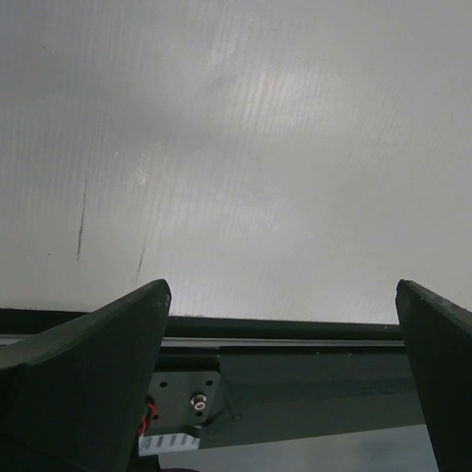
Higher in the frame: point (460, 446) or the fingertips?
the fingertips
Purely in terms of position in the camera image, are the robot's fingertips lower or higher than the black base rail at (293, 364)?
higher
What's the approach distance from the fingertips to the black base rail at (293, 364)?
6.6 centimetres
